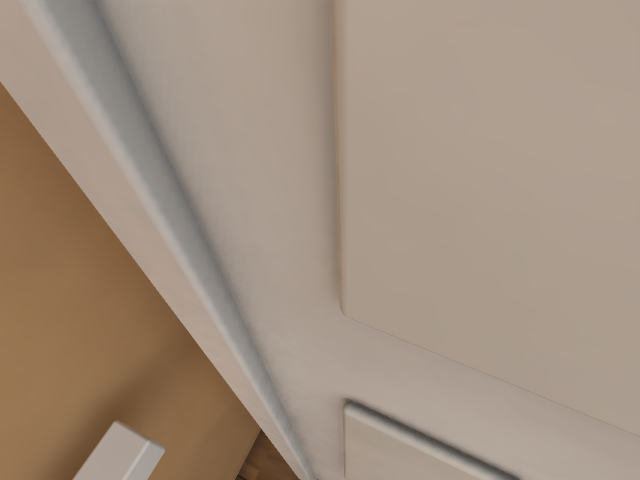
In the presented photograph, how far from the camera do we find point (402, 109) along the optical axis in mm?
92

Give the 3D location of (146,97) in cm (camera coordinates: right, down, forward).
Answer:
(-6.5, -5.3, 15.3)

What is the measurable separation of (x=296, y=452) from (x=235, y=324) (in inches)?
19.52

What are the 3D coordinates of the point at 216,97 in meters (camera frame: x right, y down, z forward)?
(-0.034, -0.047, 0.136)

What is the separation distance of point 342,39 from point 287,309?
7.46 inches

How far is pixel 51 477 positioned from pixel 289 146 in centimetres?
54.1

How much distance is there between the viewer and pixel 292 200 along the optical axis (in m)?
0.162

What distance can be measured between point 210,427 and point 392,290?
827 millimetres

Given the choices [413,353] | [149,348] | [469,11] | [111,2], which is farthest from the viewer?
[149,348]

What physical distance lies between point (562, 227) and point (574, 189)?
1.2 centimetres

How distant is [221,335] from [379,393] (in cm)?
12.3

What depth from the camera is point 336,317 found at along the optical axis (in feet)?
0.754

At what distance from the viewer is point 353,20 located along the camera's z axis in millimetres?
82

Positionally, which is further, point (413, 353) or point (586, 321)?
point (413, 353)

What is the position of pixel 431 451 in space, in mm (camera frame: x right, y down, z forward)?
(87, 164, 318)

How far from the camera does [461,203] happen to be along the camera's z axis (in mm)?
106

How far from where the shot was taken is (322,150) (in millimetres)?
133

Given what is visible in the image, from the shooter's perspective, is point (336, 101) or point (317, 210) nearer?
point (336, 101)

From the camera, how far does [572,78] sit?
0.237 ft

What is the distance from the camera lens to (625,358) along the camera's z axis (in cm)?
12.4

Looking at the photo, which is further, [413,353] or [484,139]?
[413,353]

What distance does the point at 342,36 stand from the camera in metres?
0.086

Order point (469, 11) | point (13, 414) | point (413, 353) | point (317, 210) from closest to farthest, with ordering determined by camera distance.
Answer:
1. point (469, 11)
2. point (317, 210)
3. point (413, 353)
4. point (13, 414)
